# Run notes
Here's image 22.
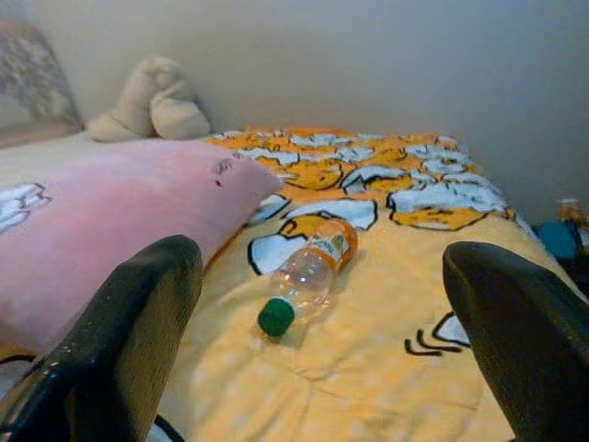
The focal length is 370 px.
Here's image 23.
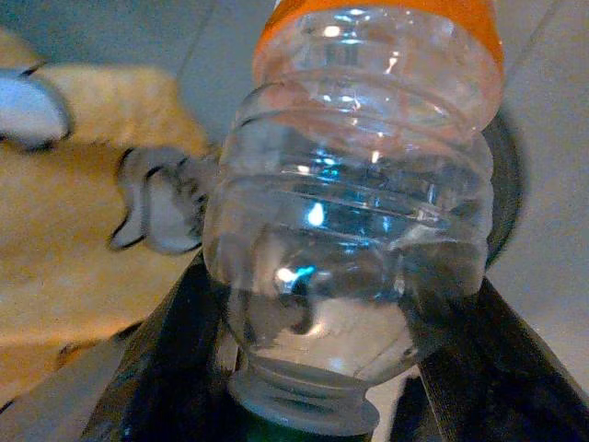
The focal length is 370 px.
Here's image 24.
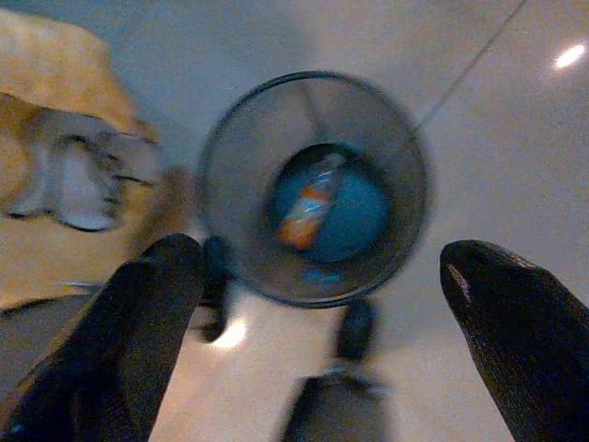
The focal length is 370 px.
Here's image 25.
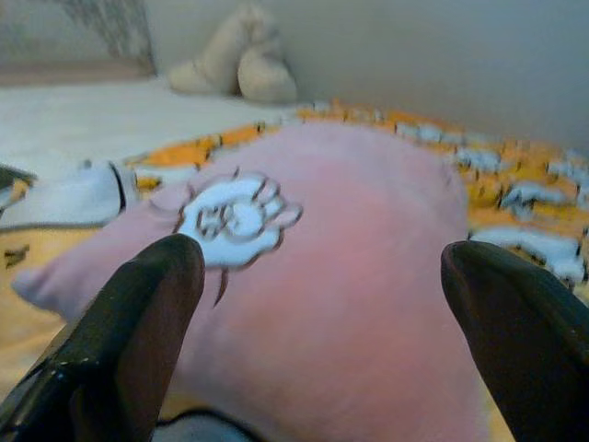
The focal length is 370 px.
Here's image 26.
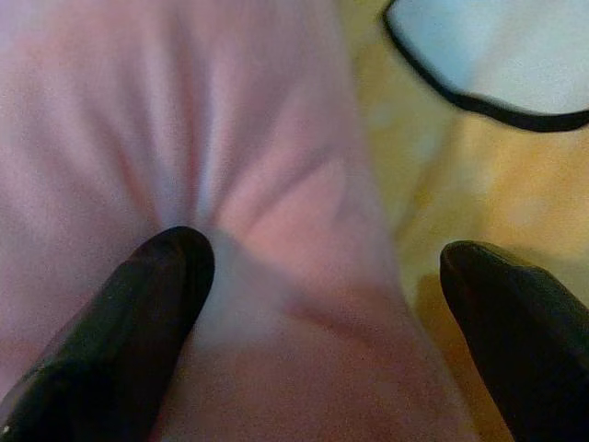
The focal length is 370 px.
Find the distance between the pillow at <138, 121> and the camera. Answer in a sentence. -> The distance between the lens and the pillow at <138, 121> is 8.7 centimetres.
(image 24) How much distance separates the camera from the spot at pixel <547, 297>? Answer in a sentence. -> The depth of the spot at pixel <547, 297> is 6.9 centimetres.
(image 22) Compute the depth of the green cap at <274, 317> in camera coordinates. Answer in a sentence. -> Relative to the camera, the green cap at <274, 317> sits at a depth of 33.7 centimetres.
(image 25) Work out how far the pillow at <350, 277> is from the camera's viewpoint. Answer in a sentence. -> The pillow at <350, 277> sits 18.4 centimetres from the camera.
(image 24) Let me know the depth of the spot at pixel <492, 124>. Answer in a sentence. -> Relative to the camera, the spot at pixel <492, 124> sits at a depth of 60.3 centimetres.
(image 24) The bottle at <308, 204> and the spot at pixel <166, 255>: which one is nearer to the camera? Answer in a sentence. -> When the bottle at <308, 204> and the spot at pixel <166, 255> are compared by distance to the camera, the closer is the spot at pixel <166, 255>.
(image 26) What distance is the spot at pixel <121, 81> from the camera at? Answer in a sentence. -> In camera coordinates, the spot at pixel <121, 81> has a depth of 8.5 centimetres.
